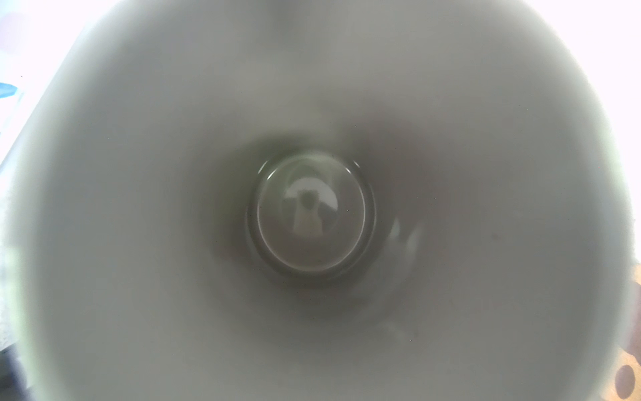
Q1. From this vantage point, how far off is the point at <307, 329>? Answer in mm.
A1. 67 mm

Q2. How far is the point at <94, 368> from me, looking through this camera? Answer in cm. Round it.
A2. 3 cm

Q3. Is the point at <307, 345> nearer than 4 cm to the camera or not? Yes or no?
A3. no

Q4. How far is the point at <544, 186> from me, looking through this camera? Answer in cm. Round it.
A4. 4 cm

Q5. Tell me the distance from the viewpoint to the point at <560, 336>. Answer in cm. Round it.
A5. 3 cm

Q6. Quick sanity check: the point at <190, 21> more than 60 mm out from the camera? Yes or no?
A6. no

